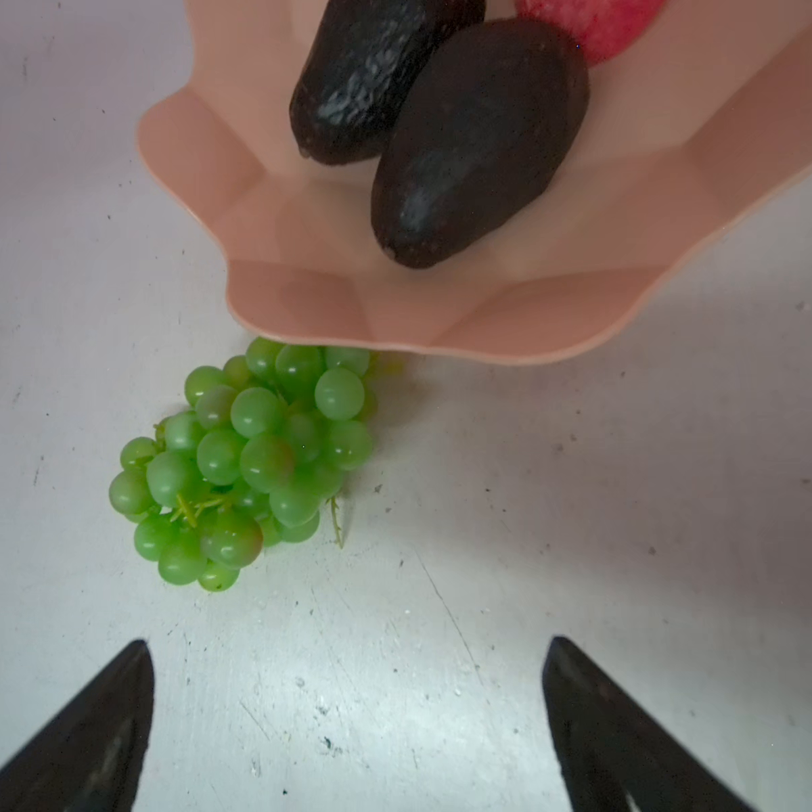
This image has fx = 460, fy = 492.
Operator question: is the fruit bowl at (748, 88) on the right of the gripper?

Yes

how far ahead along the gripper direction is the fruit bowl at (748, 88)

10.4 cm

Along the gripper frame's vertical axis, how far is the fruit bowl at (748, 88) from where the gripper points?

Up: 10.6 cm

